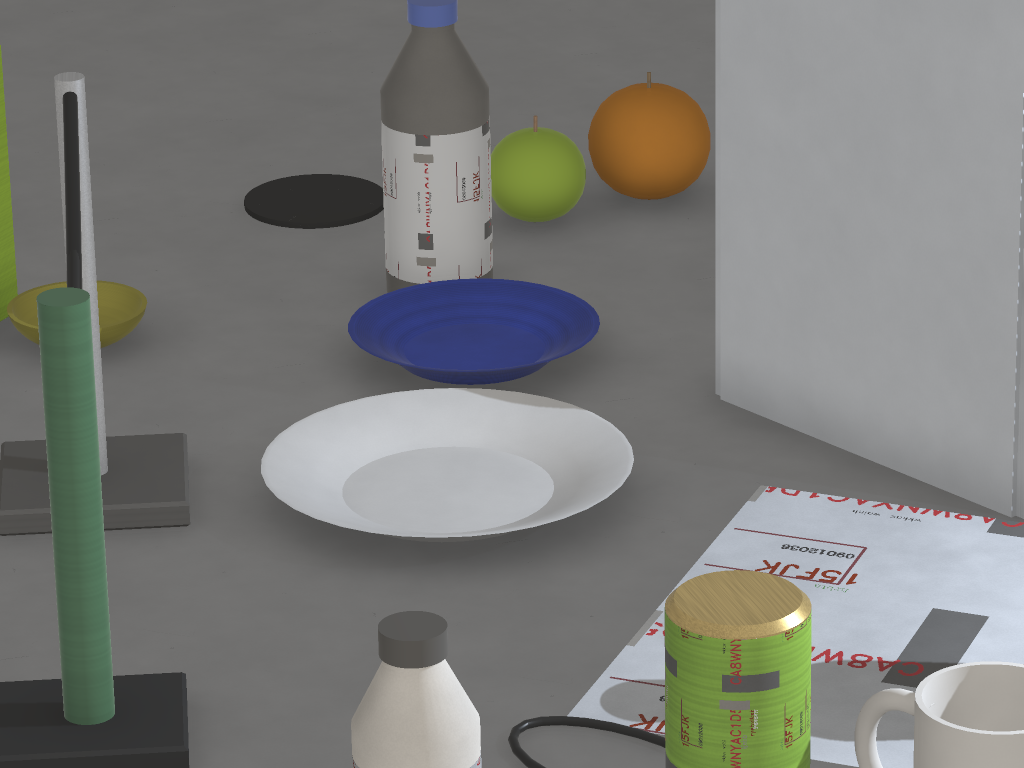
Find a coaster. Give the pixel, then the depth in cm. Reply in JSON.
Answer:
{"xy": [314, 201], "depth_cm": 274.6}

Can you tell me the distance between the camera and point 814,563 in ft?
7.322

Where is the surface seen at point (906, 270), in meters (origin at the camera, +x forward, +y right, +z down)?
(2.292, 0.213, -0.061)

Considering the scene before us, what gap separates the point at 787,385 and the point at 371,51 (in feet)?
2.431

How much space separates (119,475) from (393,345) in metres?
0.247

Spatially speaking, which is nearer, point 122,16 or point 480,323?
point 480,323

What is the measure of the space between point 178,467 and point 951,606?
43.9 cm

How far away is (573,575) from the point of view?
7.297ft

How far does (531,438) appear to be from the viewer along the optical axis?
7.771 feet

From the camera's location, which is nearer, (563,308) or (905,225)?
(905,225)

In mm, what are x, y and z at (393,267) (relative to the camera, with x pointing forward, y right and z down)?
(2586, -72, -71)

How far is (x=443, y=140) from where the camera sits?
2540 mm

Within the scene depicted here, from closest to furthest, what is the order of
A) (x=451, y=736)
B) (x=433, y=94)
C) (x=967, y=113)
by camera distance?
(x=451, y=736)
(x=967, y=113)
(x=433, y=94)

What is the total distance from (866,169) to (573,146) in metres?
0.434

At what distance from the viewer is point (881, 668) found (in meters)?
2.116

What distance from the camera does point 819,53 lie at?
2299mm

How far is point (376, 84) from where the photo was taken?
9.765 feet

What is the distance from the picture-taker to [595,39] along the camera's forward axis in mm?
3061
